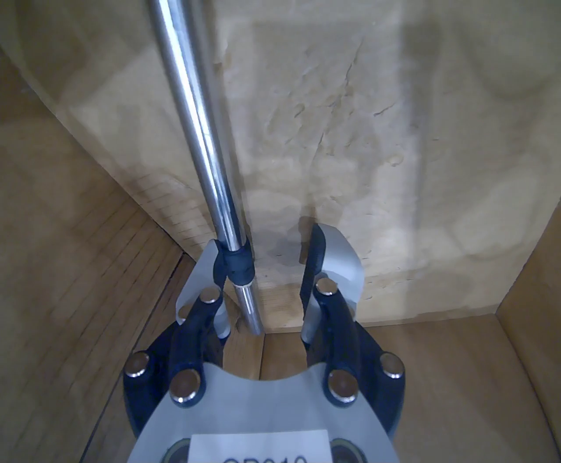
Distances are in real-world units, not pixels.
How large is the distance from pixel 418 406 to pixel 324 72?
232mm

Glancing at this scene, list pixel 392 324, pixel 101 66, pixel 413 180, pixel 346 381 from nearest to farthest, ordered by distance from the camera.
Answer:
pixel 346 381 → pixel 101 66 → pixel 413 180 → pixel 392 324

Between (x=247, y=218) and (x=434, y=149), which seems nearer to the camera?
(x=434, y=149)

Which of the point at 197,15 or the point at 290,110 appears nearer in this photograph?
the point at 197,15

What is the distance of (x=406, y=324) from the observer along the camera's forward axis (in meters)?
0.206

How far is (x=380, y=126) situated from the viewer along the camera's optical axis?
0.317ft

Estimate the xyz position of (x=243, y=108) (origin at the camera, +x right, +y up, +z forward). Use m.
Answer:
(-0.016, 0.058, 0.094)

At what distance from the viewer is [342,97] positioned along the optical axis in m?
0.089

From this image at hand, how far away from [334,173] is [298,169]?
0.065ft

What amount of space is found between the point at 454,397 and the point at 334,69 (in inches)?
9.37

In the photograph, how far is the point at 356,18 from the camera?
7.0cm

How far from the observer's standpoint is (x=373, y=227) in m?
0.136

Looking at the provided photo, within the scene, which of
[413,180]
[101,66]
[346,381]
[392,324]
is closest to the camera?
[346,381]

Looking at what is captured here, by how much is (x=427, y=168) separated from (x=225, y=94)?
0.107 m

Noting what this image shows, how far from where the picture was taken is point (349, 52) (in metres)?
0.078

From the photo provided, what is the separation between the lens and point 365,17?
0.070 meters

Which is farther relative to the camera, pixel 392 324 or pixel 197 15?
pixel 392 324

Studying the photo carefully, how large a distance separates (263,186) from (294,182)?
1.8 centimetres

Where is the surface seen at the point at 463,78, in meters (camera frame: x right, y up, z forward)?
(0.077, 0.066, 0.079)

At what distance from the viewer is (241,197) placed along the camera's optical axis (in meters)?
0.125

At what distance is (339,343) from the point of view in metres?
0.070

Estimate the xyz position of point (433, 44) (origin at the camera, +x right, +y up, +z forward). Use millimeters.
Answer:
(60, 74, 73)

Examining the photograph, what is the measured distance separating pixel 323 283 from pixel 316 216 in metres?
0.055
